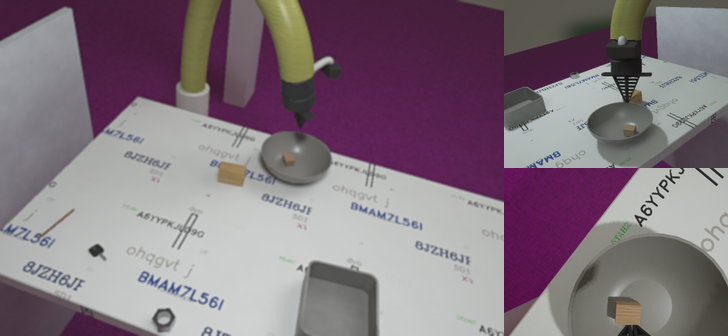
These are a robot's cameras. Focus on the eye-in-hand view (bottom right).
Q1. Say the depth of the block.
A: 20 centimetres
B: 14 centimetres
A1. A

